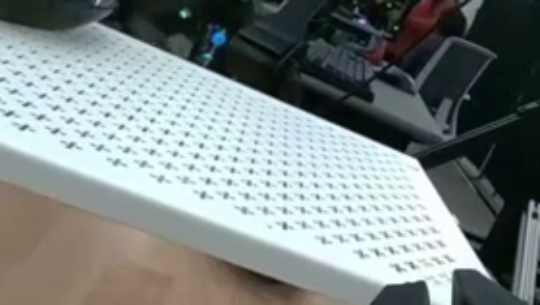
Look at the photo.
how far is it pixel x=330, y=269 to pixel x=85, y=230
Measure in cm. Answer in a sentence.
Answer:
The straight-line distance between pixel x=330, y=269 and pixel x=85, y=230 is 28.4 cm.
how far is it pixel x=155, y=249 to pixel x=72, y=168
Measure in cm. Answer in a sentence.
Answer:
The straight-line distance between pixel x=155, y=249 and pixel x=72, y=168 is 26.9 cm.
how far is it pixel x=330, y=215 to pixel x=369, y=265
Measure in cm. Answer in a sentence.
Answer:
The straight-line distance between pixel x=330, y=215 and pixel x=369, y=265 is 4.0 cm.
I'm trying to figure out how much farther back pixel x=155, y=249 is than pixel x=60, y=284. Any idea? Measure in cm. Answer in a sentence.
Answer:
From the camera, pixel x=155, y=249 is more distant than pixel x=60, y=284 by 7.8 cm.
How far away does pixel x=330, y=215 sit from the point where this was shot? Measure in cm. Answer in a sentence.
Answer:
The picture puts pixel x=330, y=215 at a depth of 27.3 cm.
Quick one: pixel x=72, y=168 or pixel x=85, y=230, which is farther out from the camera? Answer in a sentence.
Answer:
Of pixel x=85, y=230 and pixel x=72, y=168, the one farther from the camera is pixel x=85, y=230.
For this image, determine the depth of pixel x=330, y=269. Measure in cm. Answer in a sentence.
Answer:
Pixel x=330, y=269 sits 22.7 cm from the camera.
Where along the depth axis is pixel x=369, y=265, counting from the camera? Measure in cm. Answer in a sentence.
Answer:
The estimated depth of pixel x=369, y=265 from the camera is 23.8 cm.
